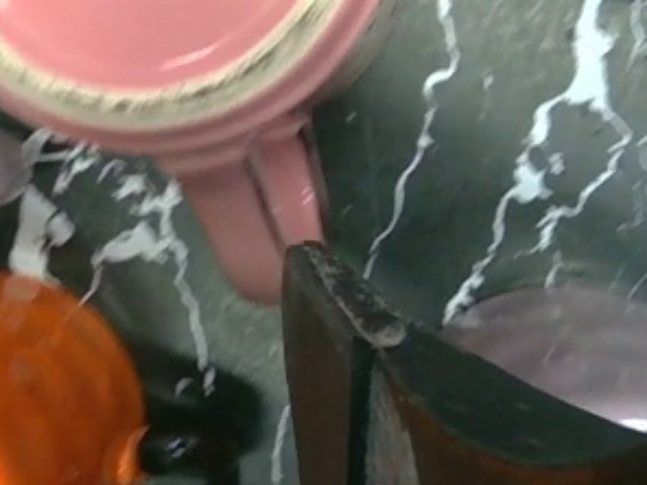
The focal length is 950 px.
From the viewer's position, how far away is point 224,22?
0.479 ft

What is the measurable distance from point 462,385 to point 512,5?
182 mm

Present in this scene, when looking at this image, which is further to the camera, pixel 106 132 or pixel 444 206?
pixel 444 206

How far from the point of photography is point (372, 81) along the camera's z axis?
25.9 centimetres

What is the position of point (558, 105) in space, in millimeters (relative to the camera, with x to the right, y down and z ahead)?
(60, -36, 257)

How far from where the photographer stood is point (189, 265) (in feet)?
0.892

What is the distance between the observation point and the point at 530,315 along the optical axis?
0.239 metres

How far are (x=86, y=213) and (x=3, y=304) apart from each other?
1.47 inches

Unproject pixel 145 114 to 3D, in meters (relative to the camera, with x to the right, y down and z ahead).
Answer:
(-0.029, -0.020, 0.148)

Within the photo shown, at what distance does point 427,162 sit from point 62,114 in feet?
0.433

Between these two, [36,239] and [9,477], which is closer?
[9,477]

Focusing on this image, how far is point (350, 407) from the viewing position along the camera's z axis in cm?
9.2

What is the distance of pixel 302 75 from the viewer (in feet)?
0.485

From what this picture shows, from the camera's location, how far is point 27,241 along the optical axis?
0.901ft

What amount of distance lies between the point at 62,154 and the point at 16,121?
17 millimetres

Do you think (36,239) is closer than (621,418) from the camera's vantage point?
No

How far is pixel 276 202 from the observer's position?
0.616 ft

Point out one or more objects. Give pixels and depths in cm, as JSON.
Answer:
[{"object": "orange mug", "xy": [57, 446], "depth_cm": 22.1}]
